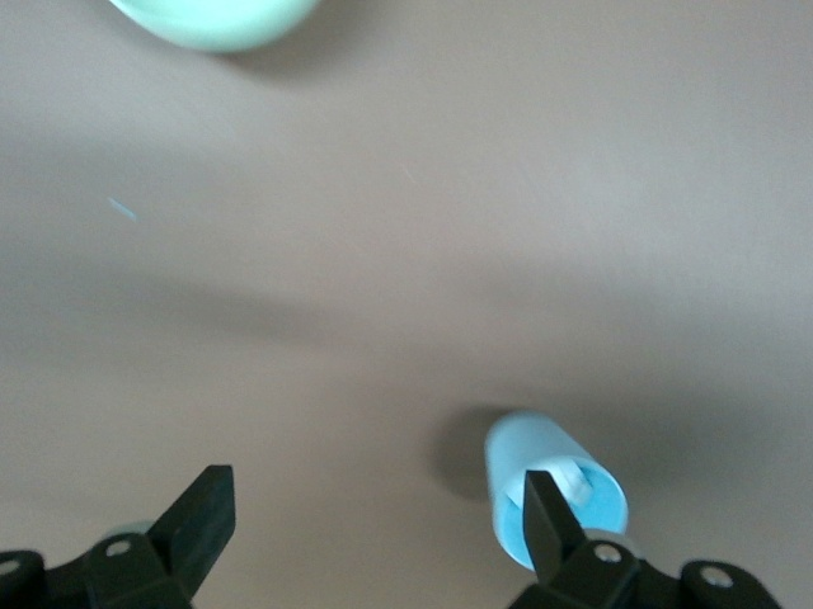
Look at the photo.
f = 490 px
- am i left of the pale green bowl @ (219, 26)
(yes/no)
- No
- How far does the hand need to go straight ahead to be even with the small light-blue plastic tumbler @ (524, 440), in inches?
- The fingertips would come level with the small light-blue plastic tumbler @ (524, 440) after a forward move of 6.0 in.
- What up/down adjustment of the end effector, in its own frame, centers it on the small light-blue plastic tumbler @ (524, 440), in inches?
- In the tool frame, the vertical correction needed to align with the small light-blue plastic tumbler @ (524, 440) is 1.4 in down.
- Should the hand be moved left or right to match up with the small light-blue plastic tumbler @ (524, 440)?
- To bring the tool in line with the small light-blue plastic tumbler @ (524, 440), nudge it right.
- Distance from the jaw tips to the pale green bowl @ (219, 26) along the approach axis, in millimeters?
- Moving straight along its axis, the tool tip reaches the level of the pale green bowl @ (219, 26) after 117 mm.
